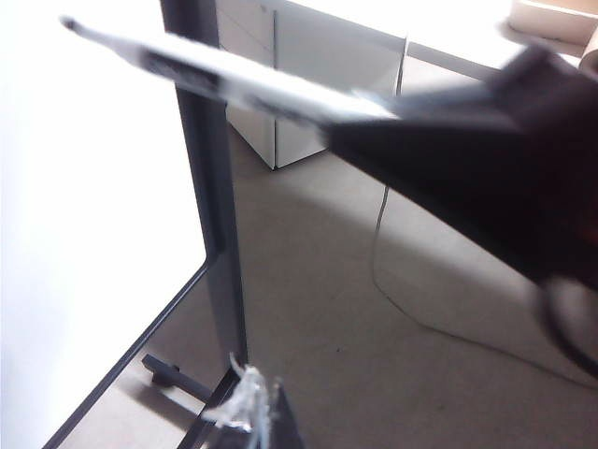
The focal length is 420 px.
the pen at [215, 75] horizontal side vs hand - Left.
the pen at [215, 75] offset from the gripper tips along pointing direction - 8.0 cm.
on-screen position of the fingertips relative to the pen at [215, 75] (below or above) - Below.
